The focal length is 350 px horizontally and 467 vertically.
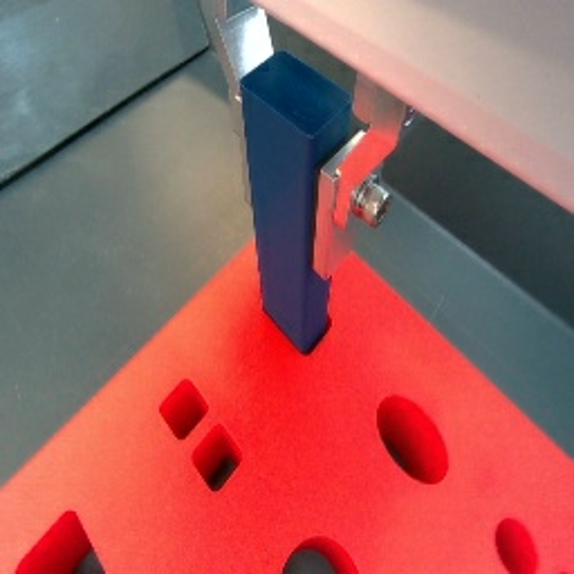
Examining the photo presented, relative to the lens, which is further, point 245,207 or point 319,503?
point 245,207

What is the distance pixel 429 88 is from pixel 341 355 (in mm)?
131

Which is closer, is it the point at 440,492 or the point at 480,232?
the point at 440,492

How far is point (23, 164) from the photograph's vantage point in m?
0.30

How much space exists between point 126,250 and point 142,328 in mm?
56

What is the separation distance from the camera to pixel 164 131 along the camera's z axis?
32.8 centimetres

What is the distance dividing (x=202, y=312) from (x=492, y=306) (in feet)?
0.70

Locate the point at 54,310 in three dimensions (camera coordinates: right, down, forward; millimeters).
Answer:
(-161, 13, 247)

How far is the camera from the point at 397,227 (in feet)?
0.95

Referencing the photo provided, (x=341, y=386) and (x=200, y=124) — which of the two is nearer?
(x=341, y=386)

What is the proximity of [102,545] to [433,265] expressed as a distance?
25.3 cm

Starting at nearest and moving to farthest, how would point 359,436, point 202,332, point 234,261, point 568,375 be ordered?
point 359,436
point 202,332
point 234,261
point 568,375

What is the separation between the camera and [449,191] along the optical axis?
0.28m

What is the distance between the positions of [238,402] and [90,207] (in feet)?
0.66

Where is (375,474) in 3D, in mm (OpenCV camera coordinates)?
(44, 65, 162)

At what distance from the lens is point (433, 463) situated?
0.580 ft

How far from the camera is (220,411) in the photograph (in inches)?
6.75

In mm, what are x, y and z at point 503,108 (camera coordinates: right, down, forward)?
(39, -24, 61)

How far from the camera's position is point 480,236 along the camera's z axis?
27.3 cm

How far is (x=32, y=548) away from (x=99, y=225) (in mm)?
185

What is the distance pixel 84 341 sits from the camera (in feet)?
0.78

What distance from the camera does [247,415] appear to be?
0.560ft

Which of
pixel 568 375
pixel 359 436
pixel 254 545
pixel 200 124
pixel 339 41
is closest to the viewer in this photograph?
pixel 339 41
